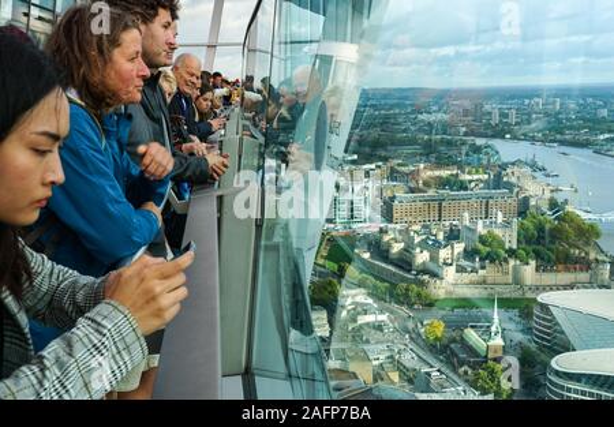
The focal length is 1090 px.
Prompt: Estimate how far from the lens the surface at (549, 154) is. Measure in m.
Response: 2.362

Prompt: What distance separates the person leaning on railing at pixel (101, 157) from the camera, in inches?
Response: 113.7

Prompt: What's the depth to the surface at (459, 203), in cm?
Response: 260.6

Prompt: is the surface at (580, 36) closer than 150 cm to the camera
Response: No

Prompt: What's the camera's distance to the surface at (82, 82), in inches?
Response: 120.8

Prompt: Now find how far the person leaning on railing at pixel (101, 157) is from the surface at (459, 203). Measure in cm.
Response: 95.8

